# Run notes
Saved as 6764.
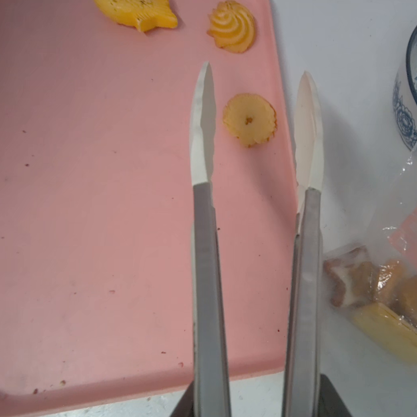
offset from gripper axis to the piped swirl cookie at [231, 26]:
1.1 cm to the left / 13.7 cm up
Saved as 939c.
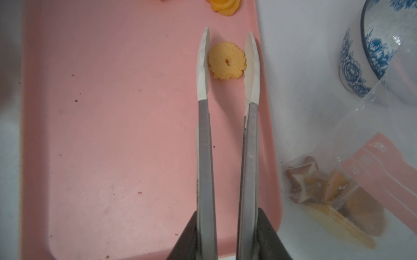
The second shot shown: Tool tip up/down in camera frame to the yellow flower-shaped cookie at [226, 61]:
up
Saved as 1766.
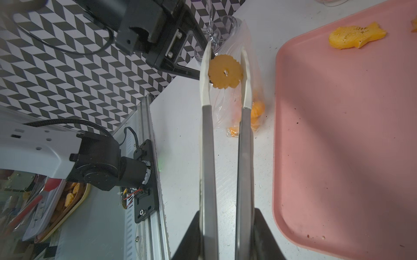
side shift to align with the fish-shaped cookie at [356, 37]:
19.3 cm to the right
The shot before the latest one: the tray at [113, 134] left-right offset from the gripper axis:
10.3 cm to the left
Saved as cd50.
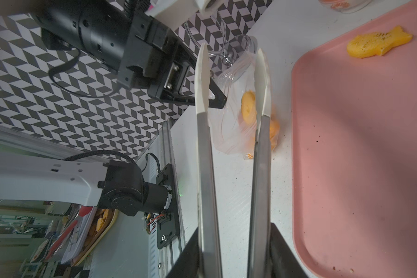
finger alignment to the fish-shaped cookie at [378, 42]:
19.5 cm to the right / 10.9 cm up
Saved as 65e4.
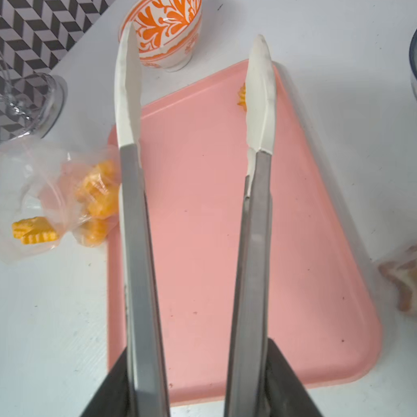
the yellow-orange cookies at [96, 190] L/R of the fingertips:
left
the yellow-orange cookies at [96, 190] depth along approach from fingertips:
19.6 cm
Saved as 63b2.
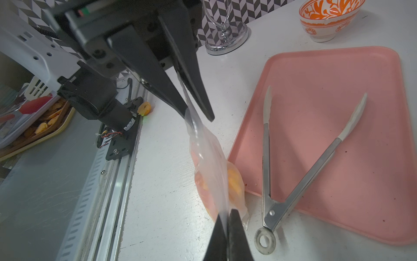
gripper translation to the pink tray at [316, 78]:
18.9 cm to the right / 5.4 cm up / 24.6 cm forward
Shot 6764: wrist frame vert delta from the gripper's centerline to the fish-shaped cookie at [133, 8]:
14.6 cm up
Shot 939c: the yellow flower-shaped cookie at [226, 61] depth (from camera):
16.1 cm
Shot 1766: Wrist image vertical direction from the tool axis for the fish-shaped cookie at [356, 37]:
up
